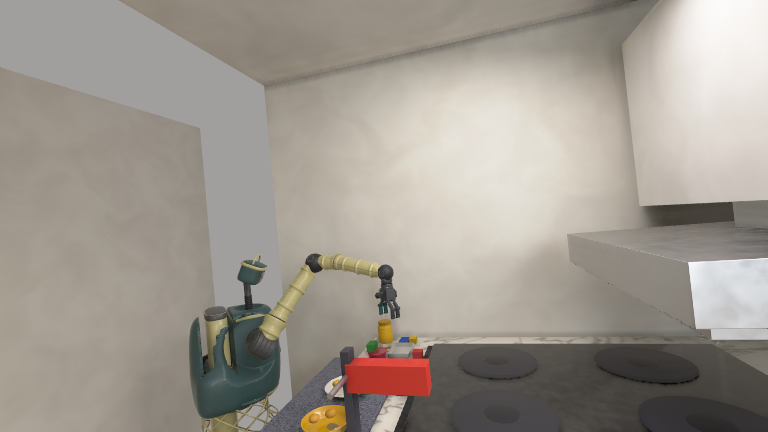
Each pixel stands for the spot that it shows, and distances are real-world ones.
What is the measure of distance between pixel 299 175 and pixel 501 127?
1353mm

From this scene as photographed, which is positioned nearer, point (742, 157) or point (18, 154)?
point (742, 157)

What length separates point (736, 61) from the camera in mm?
1070

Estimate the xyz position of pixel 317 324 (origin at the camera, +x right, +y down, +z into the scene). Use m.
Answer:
(-0.457, 0.745, 2.380)

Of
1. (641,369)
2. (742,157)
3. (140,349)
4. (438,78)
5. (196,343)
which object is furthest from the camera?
(140,349)

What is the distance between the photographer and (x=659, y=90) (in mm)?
1517

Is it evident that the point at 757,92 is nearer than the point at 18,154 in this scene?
Yes

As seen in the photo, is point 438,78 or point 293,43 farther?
point 438,78

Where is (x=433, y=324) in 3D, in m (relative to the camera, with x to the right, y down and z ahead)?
(0.309, 0.678, 2.165)

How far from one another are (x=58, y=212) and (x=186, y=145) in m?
1.214

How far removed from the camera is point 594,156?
1.919 meters

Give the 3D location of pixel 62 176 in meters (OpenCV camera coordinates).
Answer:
(-2.046, -0.251, 2.205)

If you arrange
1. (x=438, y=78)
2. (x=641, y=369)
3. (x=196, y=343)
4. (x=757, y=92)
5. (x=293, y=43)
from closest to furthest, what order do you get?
(x=757, y=92) → (x=641, y=369) → (x=196, y=343) → (x=293, y=43) → (x=438, y=78)

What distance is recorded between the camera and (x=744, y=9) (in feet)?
3.345

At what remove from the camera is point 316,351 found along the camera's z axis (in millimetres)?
2383

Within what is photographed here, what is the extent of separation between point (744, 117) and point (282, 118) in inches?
91.17

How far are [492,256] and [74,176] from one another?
2.730 m

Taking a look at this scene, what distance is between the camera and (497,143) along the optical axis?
80.94 inches

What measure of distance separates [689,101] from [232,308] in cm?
238.3

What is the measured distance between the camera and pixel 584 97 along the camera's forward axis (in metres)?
1.930

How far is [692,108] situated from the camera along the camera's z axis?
1.304m

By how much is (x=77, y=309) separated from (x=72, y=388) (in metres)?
0.476

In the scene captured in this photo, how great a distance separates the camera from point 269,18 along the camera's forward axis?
170.9 centimetres
